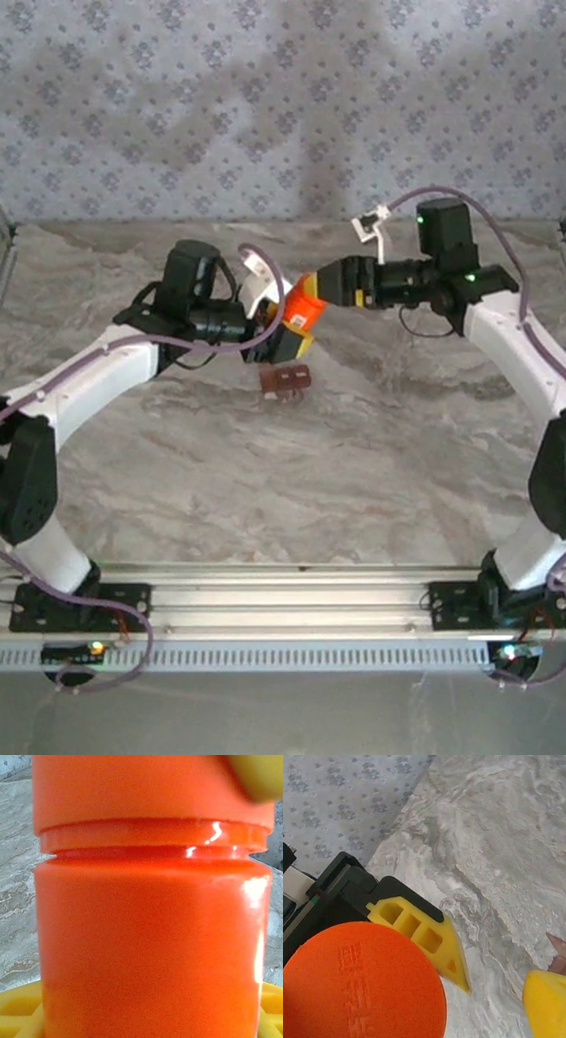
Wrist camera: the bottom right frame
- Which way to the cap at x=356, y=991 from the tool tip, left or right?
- Left
